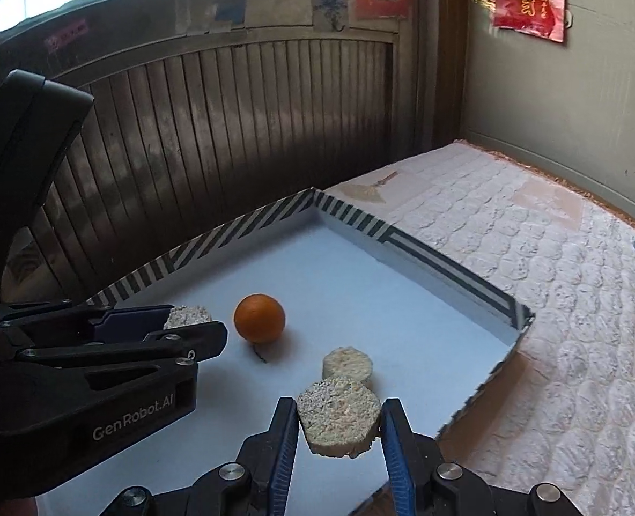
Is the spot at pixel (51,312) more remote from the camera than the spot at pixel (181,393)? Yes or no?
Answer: yes
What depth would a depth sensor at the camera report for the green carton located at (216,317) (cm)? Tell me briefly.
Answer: No green carton in view, so I can't say.
